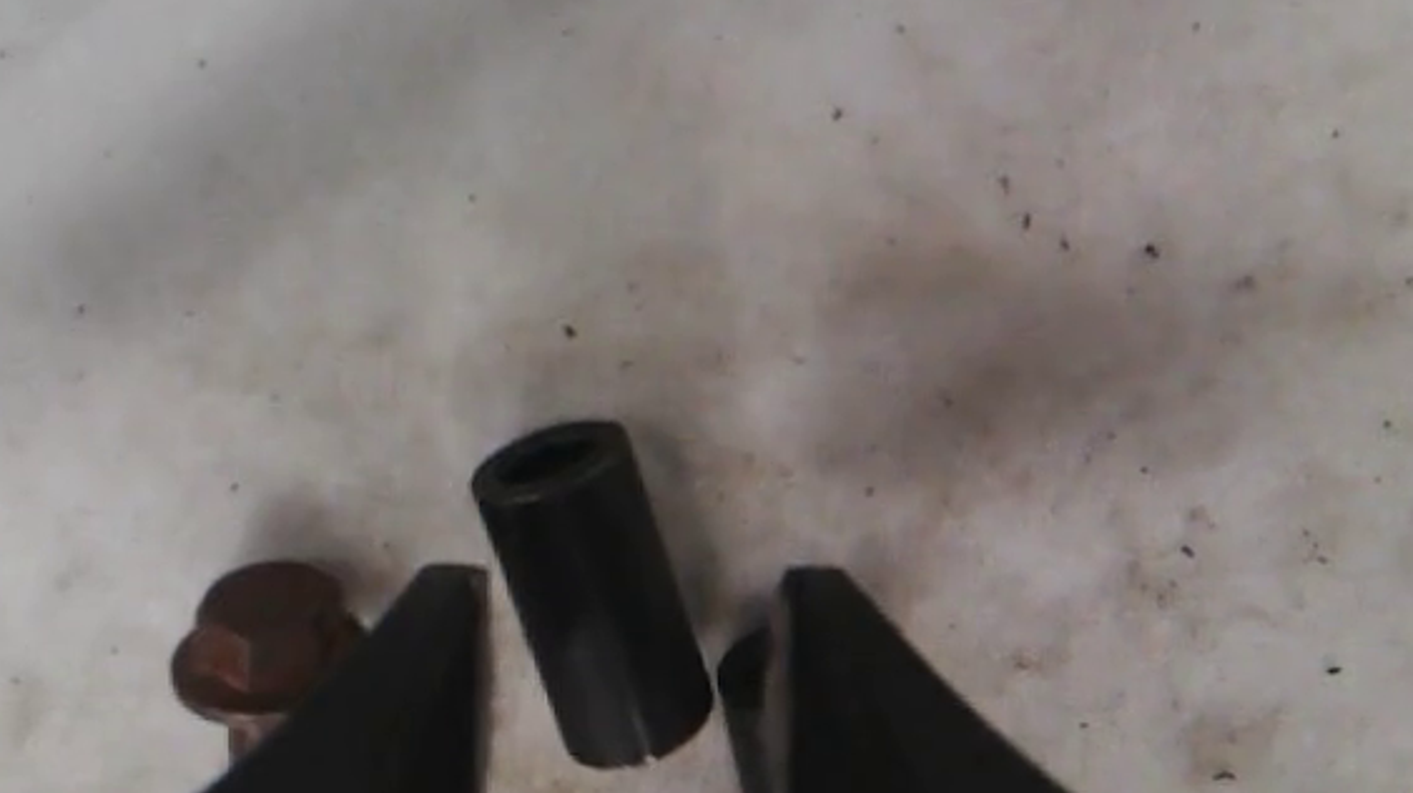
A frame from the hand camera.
Q: Facing the lens head-on, would the loose copper bolt at (x=262, y=646) be off to your left or right?
A: right
Q: Relative to the loose copper bolt at (x=262, y=646), is the camera's pointing error a rightward one?
A: yes
Q: Turning the image 90 degrees clockwise, in which half would the white bench cover at (x=937, y=126) land, top or bottom?
A: bottom
